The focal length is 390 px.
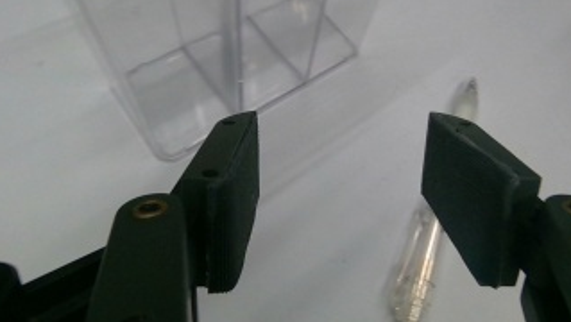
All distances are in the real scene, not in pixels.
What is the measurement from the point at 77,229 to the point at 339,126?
12.7cm

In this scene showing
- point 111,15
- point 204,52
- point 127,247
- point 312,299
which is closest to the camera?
point 127,247

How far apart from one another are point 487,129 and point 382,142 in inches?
2.48

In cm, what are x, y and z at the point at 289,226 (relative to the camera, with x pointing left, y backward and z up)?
(-0.2, -17.7, -2.9)

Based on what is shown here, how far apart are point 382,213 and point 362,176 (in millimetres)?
21

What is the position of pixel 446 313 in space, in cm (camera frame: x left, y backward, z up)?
(-6.9, -16.5, -6.6)

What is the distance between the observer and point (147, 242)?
0.211 feet

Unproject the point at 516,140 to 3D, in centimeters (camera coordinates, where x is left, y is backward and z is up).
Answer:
(-12.9, -20.5, 1.1)

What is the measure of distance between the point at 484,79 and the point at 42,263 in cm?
24.1

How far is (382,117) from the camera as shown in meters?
0.206

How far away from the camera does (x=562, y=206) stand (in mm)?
66

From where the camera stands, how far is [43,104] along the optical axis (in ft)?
0.636

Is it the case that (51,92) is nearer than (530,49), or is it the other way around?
(51,92)

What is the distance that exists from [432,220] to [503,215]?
0.376 ft

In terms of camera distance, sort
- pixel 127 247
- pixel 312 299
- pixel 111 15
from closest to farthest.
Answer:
pixel 127 247, pixel 111 15, pixel 312 299

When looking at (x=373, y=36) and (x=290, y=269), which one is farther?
(x=373, y=36)

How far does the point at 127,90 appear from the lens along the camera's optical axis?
0.433 ft

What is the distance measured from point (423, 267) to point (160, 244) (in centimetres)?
14.1

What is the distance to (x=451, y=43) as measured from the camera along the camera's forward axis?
0.234 m

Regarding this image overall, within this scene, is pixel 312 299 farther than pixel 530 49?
No

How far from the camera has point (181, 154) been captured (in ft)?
0.614

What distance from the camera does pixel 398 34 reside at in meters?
0.233

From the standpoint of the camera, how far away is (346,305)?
0.164 metres
